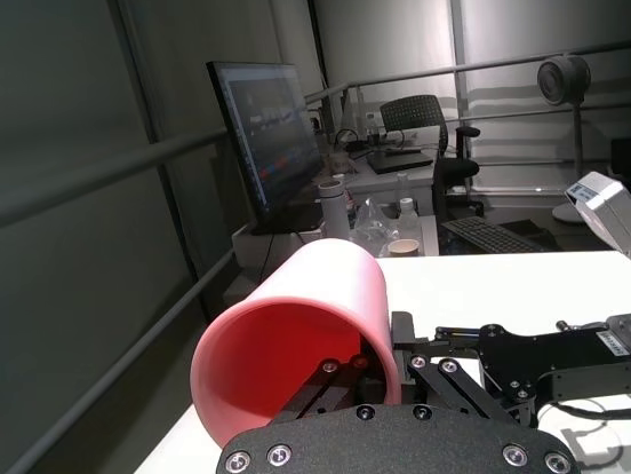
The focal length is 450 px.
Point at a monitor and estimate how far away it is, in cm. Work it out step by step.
Pixel: (260, 96)
Edge pixels: (249, 63), (293, 196)
Size in the image = √((293 − 249)² + (196 − 63)²) = 140 px
Real size ≈ 36.6 cm
Depth = focal length × real size ÷ size in the image = 450 × 36.6 ÷ 140 = 117.6 cm
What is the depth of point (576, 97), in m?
2.659
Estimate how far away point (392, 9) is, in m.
3.343
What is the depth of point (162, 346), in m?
1.283
